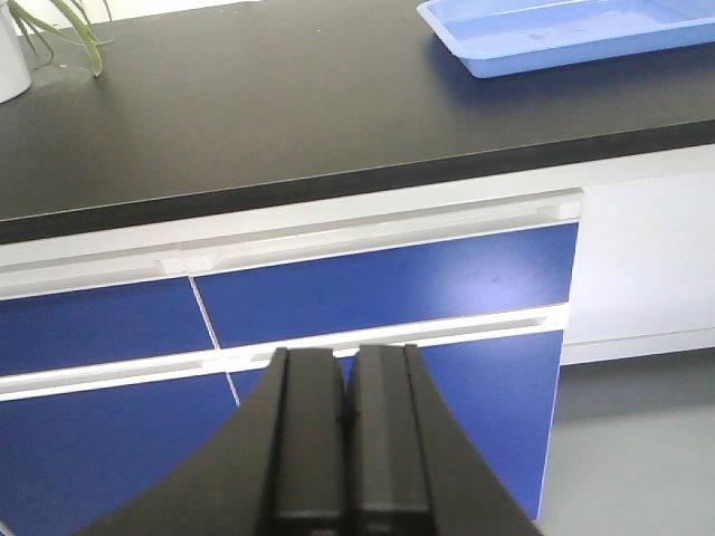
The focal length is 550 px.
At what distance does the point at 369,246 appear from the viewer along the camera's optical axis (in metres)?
0.530

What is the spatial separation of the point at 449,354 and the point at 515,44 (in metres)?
0.366

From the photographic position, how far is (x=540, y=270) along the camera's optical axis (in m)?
0.562

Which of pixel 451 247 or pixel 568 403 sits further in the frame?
pixel 568 403

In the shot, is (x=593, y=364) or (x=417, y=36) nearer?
(x=417, y=36)

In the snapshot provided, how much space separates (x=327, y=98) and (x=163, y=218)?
8.80 inches

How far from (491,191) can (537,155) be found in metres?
0.051

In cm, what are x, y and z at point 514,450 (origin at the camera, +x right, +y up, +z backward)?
(22.4, -27.9, -74.5)

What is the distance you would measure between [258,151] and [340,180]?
0.096 m

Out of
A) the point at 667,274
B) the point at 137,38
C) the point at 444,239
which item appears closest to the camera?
the point at 444,239

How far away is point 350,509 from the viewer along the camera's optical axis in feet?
0.245

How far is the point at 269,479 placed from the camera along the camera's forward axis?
0.245 ft

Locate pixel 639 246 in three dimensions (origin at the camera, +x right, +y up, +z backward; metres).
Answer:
(0.519, -0.005, -0.988)

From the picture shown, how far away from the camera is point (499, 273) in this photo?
1.839 feet

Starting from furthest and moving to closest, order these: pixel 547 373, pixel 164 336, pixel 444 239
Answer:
pixel 547 373, pixel 164 336, pixel 444 239

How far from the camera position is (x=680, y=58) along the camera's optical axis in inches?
21.56

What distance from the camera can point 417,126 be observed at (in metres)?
0.502

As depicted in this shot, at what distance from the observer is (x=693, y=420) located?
1.051 metres

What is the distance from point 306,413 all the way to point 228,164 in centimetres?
41.9

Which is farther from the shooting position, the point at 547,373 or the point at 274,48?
the point at 274,48

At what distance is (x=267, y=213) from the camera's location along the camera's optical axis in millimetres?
493

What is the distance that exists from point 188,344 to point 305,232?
0.197 meters

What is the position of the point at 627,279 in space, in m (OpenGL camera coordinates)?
(0.522, -0.068, -1.037)
